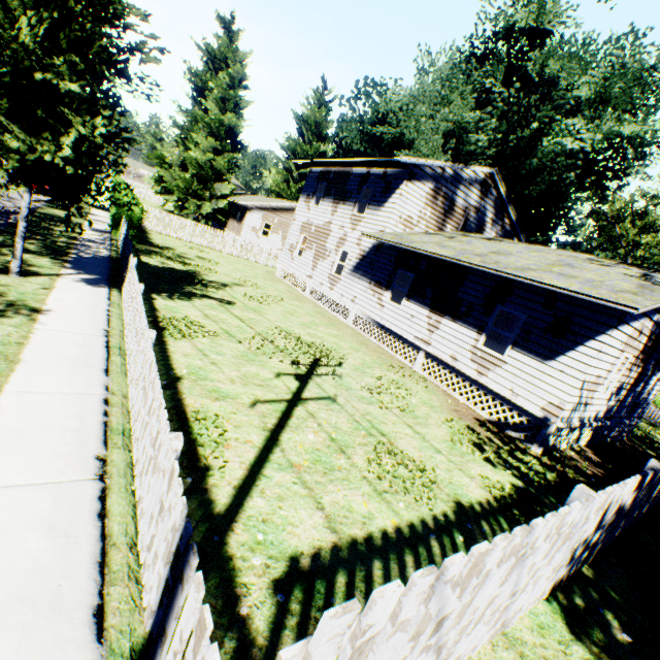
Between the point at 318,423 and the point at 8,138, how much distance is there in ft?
26.2

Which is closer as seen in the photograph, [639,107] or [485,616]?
[485,616]

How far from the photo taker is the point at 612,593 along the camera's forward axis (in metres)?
5.14

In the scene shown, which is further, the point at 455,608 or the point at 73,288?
the point at 73,288

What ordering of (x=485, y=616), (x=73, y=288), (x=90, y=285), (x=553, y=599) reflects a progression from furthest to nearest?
(x=90, y=285) > (x=73, y=288) > (x=553, y=599) > (x=485, y=616)

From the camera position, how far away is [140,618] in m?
2.71

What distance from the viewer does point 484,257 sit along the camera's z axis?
11.8m

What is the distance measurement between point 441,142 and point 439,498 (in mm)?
33028

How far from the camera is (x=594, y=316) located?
900 centimetres

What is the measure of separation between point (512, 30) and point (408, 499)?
42.8 meters

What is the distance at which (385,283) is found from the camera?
15586 millimetres

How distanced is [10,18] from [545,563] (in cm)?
1072

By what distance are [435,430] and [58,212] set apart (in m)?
20.9

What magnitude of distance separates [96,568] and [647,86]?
42922 millimetres

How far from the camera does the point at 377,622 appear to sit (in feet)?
5.40

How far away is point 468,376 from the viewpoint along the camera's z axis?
1168 centimetres

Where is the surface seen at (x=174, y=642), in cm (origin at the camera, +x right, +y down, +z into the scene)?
(-98, 198, 209)

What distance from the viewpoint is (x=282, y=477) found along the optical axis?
4.91 m

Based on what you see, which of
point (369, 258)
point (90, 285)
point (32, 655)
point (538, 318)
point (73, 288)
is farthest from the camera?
point (369, 258)

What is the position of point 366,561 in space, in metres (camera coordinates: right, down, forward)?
(0.45, 2.86, 4.07)

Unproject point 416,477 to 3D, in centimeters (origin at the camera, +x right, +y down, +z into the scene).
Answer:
(162, 278, 620)

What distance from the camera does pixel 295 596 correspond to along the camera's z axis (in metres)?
3.37

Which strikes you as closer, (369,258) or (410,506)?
(410,506)
